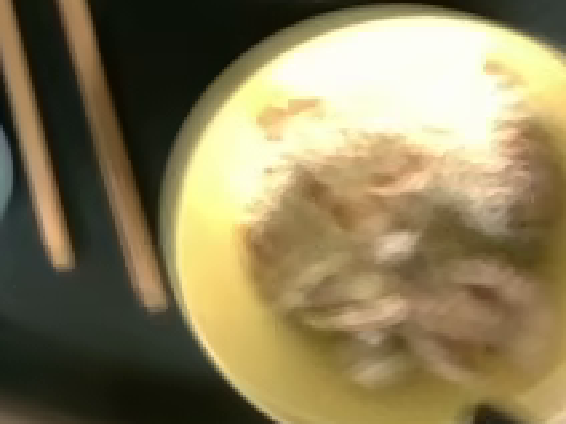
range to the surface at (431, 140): 250 mm
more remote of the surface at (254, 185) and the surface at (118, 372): the surface at (118, 372)
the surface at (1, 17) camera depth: 247 mm
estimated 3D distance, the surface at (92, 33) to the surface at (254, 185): 67 mm
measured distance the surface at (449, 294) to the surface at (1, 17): 153 mm
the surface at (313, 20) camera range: 250 mm
